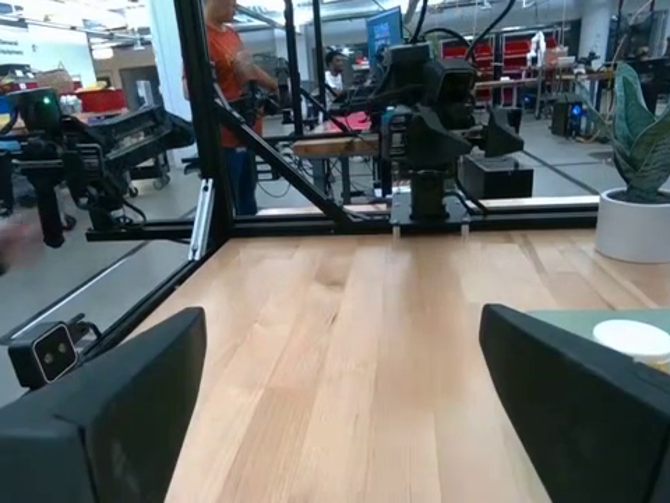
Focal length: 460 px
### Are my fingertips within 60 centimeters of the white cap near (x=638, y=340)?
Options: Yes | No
Yes

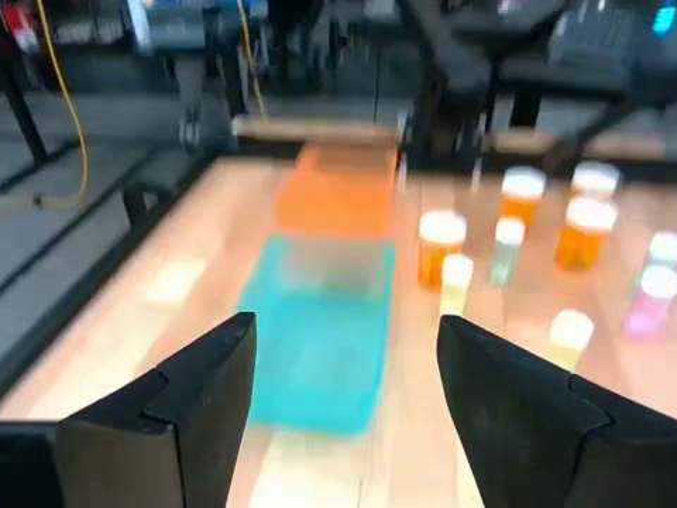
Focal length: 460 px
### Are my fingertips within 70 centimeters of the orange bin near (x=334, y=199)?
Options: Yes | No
Yes

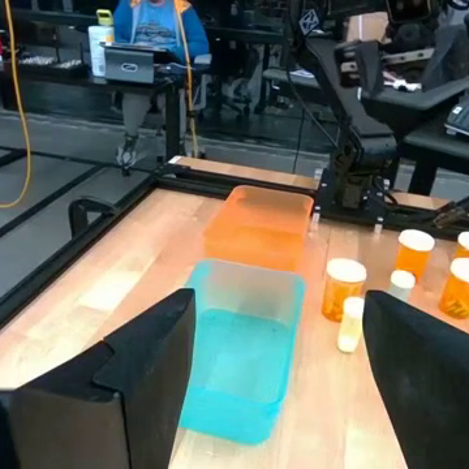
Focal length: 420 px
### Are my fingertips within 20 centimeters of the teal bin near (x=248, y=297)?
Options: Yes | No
No

